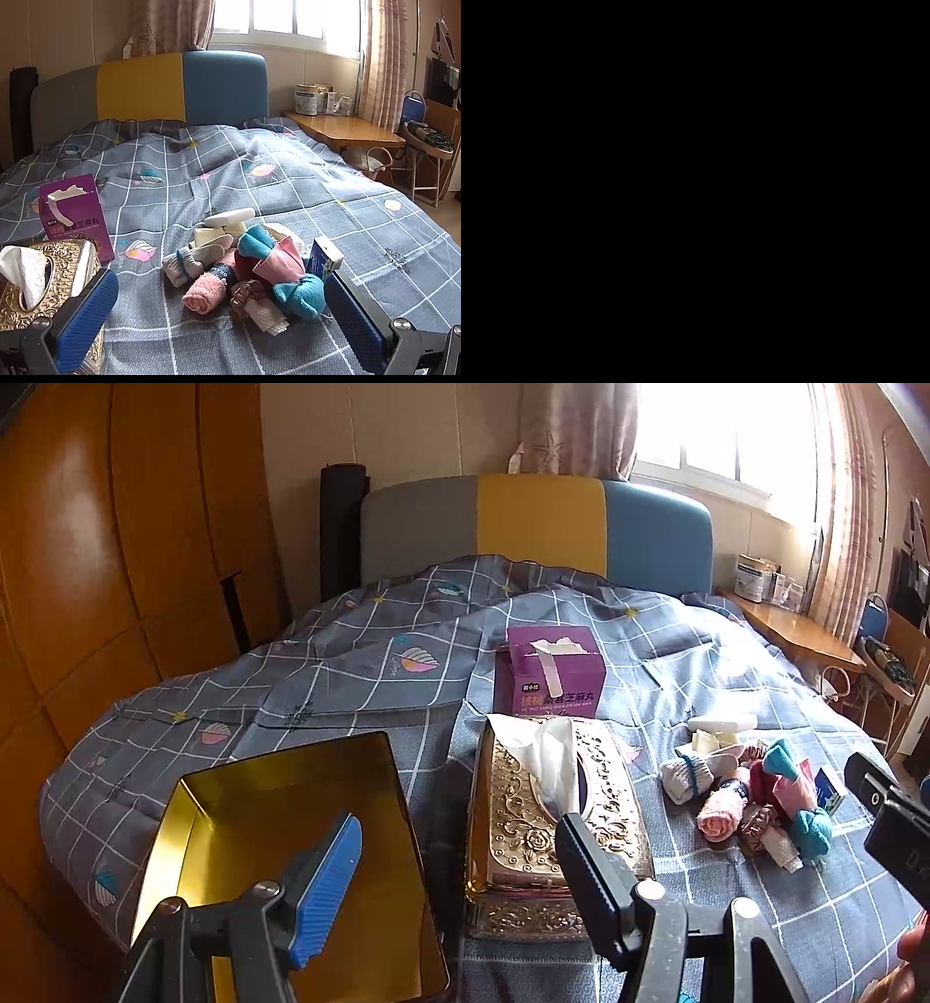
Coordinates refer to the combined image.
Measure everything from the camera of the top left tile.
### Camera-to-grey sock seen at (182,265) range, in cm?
34.5 centimetres, roughly.

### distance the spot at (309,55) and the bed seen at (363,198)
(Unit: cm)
That's roughly 112.1 centimetres.

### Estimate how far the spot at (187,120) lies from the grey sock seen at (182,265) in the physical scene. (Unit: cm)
I'd say 77.0 centimetres.

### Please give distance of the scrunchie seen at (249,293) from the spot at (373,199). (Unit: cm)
roughly 46.5 centimetres

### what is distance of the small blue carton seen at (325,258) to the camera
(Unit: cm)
It's about 31.8 centimetres away.

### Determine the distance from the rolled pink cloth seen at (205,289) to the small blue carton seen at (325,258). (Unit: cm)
About 17.0 centimetres, straight-line.

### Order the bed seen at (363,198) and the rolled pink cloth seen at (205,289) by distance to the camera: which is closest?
Should be the rolled pink cloth.

